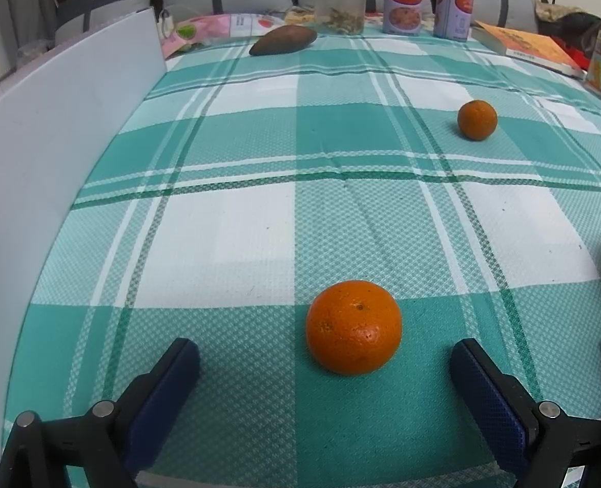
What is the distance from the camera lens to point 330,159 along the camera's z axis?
18.7 cm

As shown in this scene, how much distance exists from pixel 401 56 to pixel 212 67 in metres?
0.234

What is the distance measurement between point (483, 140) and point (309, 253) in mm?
167

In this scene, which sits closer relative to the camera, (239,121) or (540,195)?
(540,195)

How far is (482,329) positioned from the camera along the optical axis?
4.31 inches

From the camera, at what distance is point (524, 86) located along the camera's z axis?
29.0 centimetres

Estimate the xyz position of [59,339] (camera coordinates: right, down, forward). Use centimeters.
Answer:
(-12.3, 4.6, 11.9)

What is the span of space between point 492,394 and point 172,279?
13.6 centimetres

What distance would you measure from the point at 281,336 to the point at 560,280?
5.47 inches

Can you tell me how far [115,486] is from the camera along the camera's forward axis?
0.040m

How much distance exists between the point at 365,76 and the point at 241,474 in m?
0.322

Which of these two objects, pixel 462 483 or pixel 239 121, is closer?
pixel 462 483

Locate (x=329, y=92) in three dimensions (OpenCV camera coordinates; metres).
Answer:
(0.023, -0.133, 0.254)

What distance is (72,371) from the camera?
0.358 feet

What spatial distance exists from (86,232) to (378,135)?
0.660 feet

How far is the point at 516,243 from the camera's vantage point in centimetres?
13.6

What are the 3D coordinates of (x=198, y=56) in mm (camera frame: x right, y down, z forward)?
(-155, -276, 390)

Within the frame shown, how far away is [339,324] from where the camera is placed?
9.4cm

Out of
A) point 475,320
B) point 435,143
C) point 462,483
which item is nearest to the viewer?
point 462,483

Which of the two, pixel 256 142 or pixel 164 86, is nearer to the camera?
pixel 256 142

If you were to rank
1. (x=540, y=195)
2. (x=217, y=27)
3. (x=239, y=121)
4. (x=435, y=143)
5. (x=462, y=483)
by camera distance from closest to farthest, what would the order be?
(x=462, y=483) → (x=540, y=195) → (x=435, y=143) → (x=239, y=121) → (x=217, y=27)

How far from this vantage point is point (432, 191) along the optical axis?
0.539 ft

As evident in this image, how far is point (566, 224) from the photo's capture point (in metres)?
0.142
